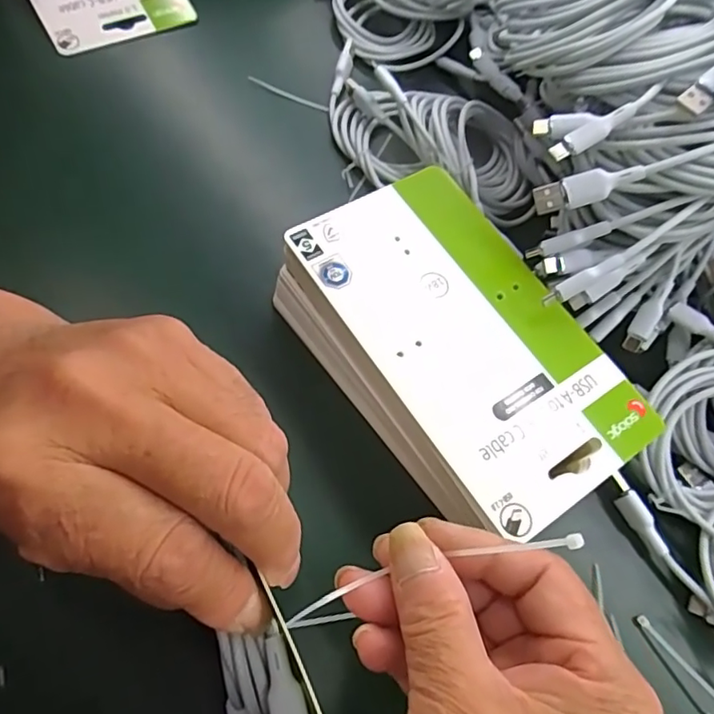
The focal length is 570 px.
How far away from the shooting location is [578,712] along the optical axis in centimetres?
16.4

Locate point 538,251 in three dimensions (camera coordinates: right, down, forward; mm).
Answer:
(90, -52, 282)

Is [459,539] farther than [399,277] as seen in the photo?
No

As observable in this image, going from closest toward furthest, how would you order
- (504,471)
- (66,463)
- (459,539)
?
(66,463), (459,539), (504,471)

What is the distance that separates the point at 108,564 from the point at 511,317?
0.701ft

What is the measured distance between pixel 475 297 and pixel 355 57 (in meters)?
0.236

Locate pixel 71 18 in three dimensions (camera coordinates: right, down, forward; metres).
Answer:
(-0.200, -0.238, 0.399)

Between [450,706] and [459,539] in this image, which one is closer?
[450,706]

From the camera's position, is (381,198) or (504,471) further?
(381,198)

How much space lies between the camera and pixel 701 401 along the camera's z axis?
11.50 inches

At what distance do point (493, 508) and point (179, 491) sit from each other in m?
0.139

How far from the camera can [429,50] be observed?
1.365 feet

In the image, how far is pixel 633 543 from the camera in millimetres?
295

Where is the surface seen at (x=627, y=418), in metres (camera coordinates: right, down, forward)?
(0.124, 0.028, 0.261)

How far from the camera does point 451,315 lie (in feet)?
0.899

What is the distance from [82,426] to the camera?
5.53 inches

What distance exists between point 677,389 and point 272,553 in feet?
0.747

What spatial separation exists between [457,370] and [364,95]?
0.216 metres

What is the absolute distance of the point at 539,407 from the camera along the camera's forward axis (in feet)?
0.849

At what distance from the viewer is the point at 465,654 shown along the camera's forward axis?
172 millimetres

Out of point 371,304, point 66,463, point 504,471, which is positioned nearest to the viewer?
point 66,463

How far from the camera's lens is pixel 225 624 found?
16.2cm

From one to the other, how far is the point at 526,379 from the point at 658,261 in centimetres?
9.4
